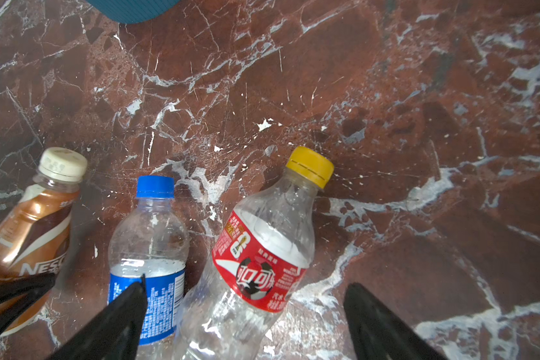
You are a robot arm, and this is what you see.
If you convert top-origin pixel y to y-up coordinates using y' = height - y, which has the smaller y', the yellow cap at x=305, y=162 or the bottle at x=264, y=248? the bottle
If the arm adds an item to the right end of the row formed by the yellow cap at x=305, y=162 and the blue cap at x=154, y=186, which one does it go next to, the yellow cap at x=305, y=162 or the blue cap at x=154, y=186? the yellow cap
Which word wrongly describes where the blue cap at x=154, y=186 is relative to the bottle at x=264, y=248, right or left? right
